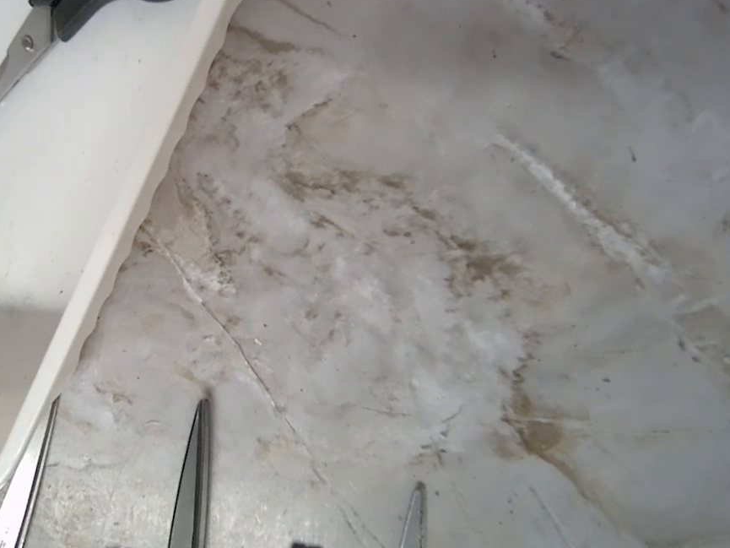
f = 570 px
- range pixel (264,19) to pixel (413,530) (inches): 7
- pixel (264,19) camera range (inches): 8
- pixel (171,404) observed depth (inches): 9
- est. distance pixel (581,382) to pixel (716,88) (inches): 4
